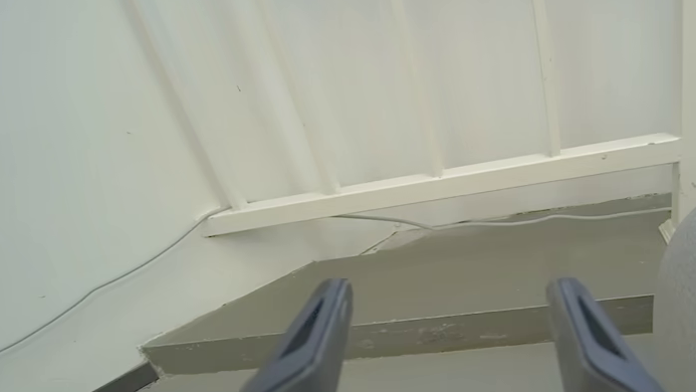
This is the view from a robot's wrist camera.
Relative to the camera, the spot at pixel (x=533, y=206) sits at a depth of 999 mm.
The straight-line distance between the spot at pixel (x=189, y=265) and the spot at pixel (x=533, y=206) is 709 mm.
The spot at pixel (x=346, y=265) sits 1060 mm from the camera.
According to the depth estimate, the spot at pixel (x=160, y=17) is 896 mm from the camera.
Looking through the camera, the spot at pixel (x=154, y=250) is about 974 mm away.
